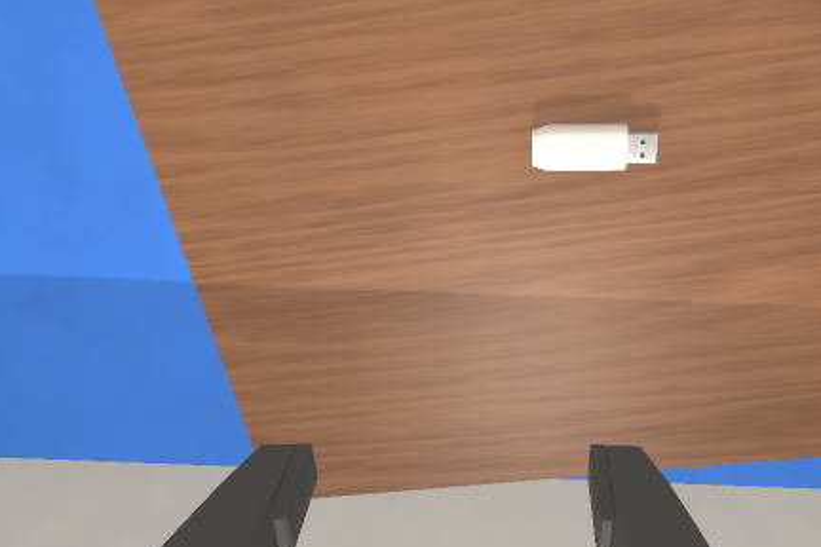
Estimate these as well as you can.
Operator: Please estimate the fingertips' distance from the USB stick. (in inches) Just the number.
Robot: 7.7
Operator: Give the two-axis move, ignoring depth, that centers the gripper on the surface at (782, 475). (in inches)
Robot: 5.8 to the right and 7.3 down
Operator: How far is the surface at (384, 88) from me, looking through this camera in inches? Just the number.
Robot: 11.3
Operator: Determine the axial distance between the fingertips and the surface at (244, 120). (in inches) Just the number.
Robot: 8.0
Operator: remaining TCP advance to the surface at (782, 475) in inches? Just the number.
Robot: 7.4
